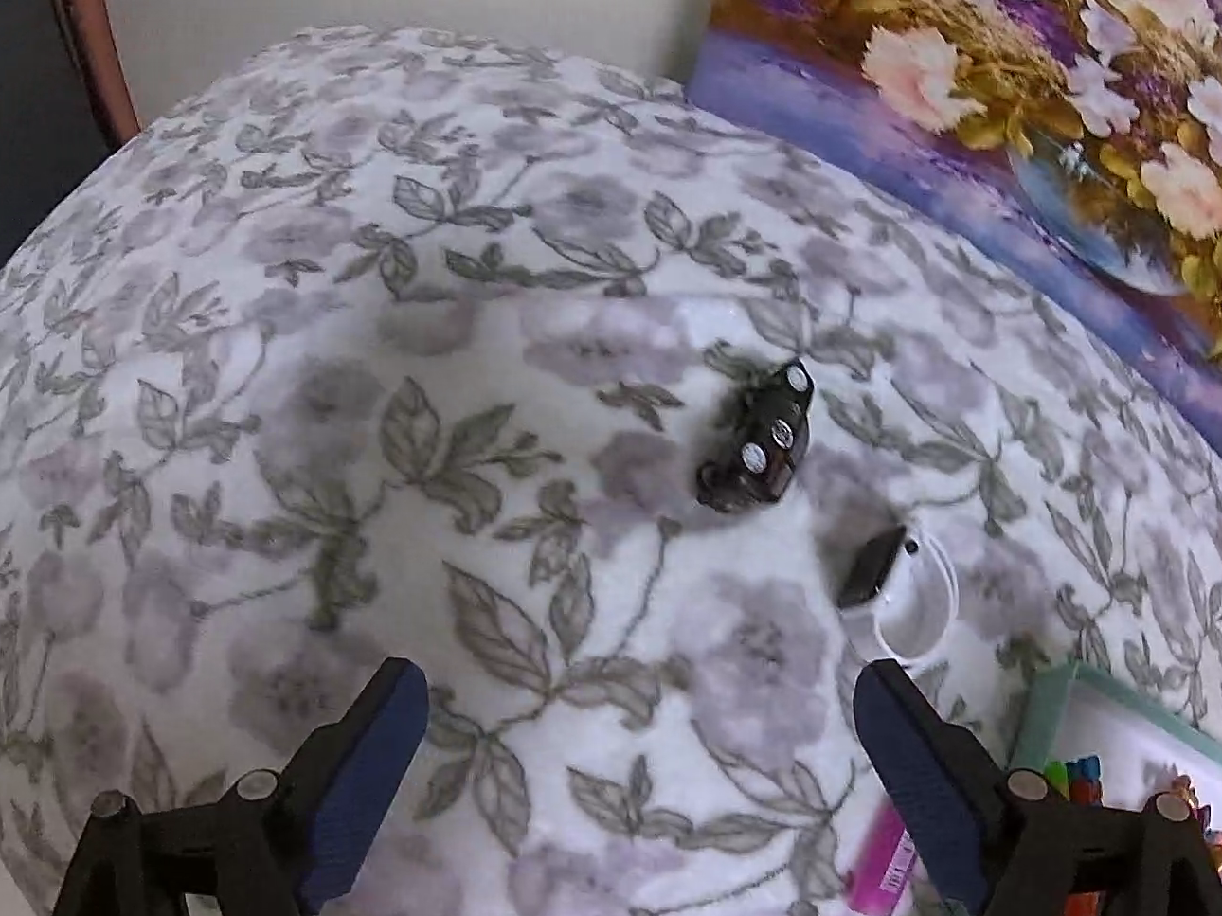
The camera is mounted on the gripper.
Direction check: does moving the floral cloth at column 384, row 353 to the black toy car mean going left or right in the image?
A. right
B. left
A.
Is the black toy car too wide for a parallel gripper with a 5 centimetres stroke?
A. Yes
B. No
B.
